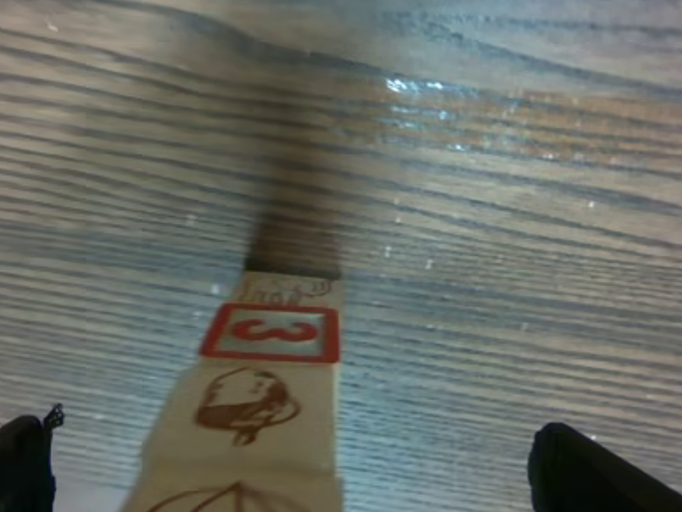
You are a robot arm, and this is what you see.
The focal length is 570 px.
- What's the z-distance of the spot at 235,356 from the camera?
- around 0.116 m
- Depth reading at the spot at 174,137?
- around 0.161 m
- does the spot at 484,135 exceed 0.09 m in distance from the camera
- yep
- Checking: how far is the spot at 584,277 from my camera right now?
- around 0.174 m
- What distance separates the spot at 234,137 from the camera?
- around 0.161 m
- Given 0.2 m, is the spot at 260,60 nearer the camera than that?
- yep
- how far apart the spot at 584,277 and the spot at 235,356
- around 0.111 m
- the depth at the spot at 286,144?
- around 0.162 m
